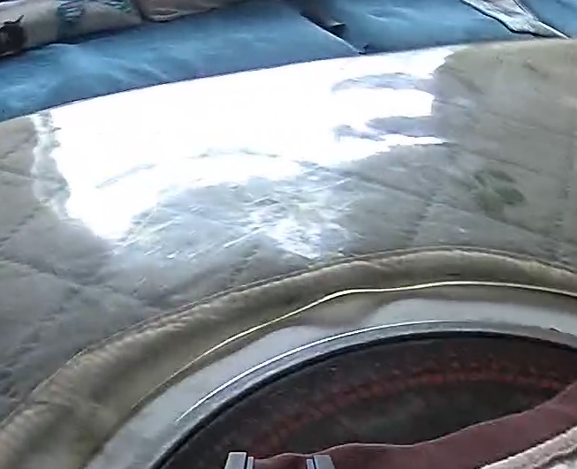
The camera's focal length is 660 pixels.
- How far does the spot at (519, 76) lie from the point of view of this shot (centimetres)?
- 39.5cm
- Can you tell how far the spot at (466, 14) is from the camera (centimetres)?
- 149.9cm
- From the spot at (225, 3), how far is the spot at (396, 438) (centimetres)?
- 150.3cm
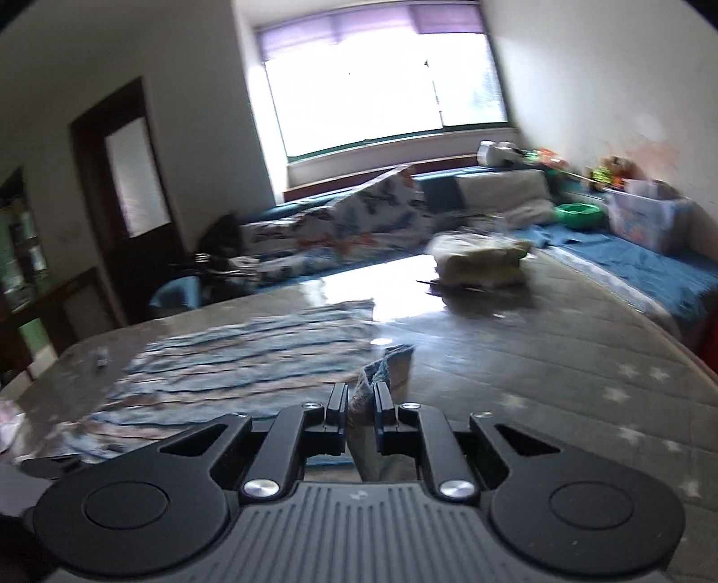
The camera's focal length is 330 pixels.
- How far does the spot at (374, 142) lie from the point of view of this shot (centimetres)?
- 258.2cm
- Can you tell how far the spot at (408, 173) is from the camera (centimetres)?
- 186.5cm
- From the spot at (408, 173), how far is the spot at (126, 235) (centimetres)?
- 241.8cm
